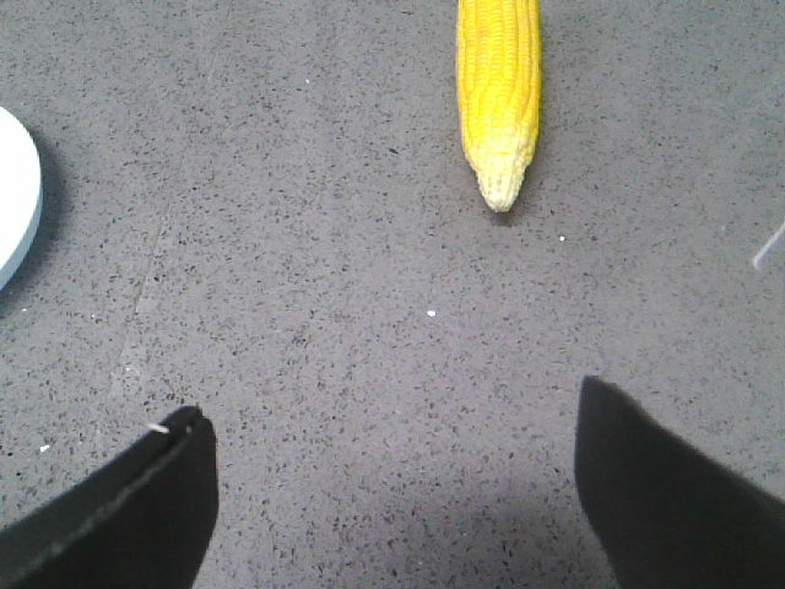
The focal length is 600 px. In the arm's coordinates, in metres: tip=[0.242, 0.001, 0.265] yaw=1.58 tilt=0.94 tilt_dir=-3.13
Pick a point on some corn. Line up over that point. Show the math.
Corn: pixel (497, 61)
Spot straight below the gripper: (403, 569)
Gap right in the picture ≈ 0.057 m
Gap up in the picture ≈ 0.248 m
Picture right, in the arm's axes = (cos(yaw), sin(yaw)) = (cos(1.58), sin(1.58)) = (-0.009, 1.000)
Picture up, in the arm's axes = (-sin(yaw), cos(yaw)) = (-1.000, -0.009)
Move = gap right · picture right + gap up · picture up = 0.057 · (-0.009, 1.000) + 0.248 · (-1.000, -0.009) = (-0.249, 0.055) m
Goal = tip + move = (0.242, 0.001) + (-0.249, 0.055) = (-0.007, 0.056) m
Length of the move = √((-0.249)² + 0.055²) = 0.255 m
Lined up before moving (within 0.02 m)? 0.255 ≥ 0.02, so no
